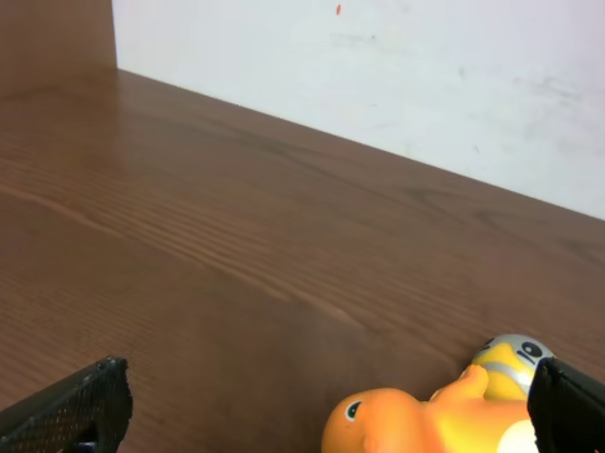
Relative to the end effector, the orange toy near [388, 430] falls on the right.
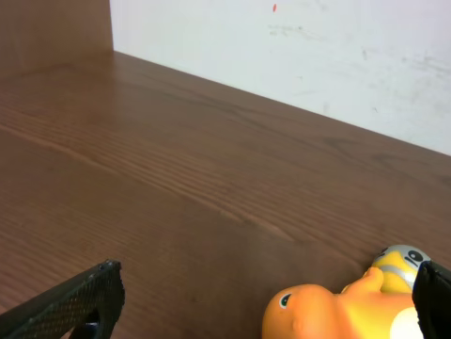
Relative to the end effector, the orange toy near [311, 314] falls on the right.
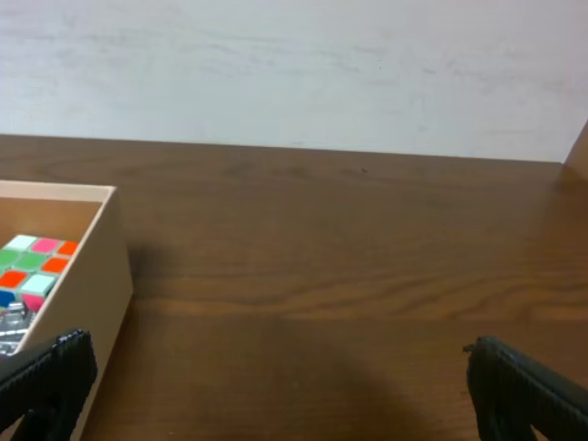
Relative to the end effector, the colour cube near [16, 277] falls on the left.
